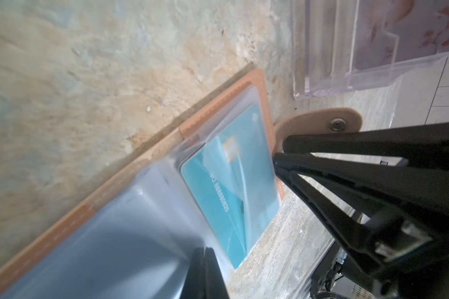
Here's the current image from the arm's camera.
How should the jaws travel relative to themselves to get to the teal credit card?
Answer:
right: 1.4 centimetres, up: 3.7 centimetres and forward: 1.9 centimetres
